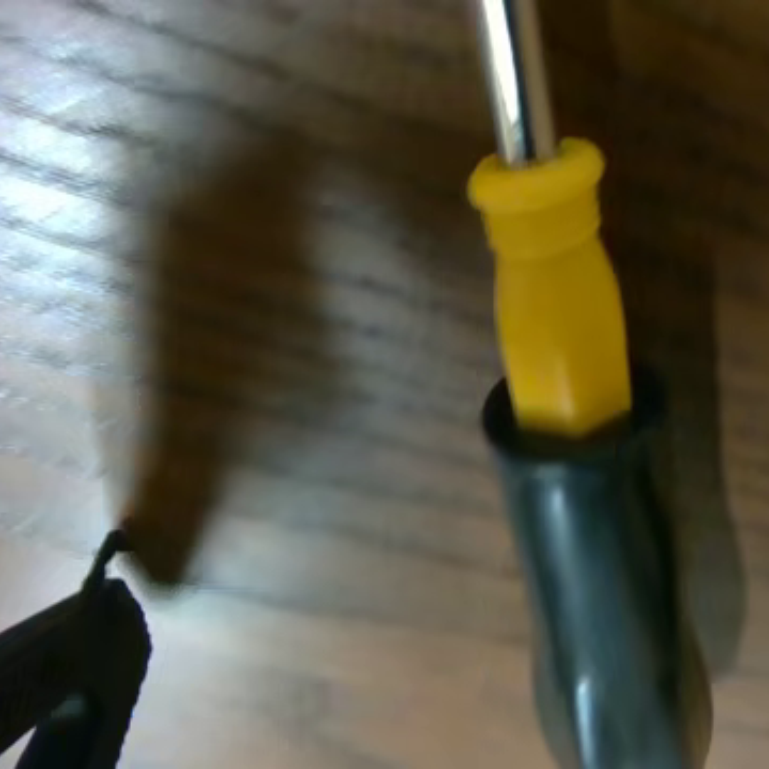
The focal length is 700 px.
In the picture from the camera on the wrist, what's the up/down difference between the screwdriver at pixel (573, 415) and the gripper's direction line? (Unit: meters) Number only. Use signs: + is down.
-0.043
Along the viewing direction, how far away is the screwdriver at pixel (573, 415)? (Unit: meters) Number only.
0.062
